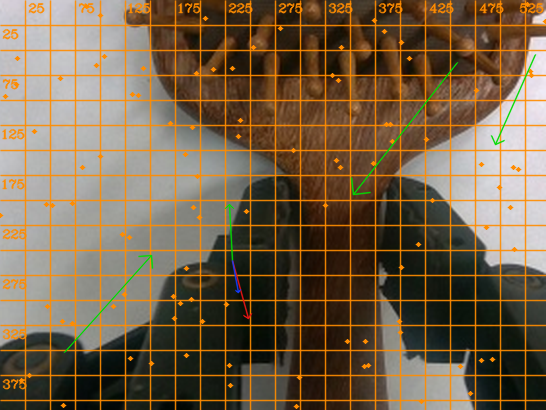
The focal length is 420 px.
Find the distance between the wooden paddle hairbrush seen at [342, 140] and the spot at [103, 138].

~62 millimeters

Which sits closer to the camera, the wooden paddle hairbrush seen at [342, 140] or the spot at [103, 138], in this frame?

the wooden paddle hairbrush seen at [342, 140]

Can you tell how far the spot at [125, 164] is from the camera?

~109 millimeters

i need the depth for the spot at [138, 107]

~107 millimeters

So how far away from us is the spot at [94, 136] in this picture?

~108 millimeters

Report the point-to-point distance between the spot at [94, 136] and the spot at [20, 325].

~54 millimeters

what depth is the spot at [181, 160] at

~108 millimeters

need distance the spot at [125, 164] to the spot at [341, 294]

~63 millimeters

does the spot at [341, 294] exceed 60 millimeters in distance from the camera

yes

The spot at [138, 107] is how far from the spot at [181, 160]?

~17 millimeters

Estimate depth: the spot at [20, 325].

~116 millimeters

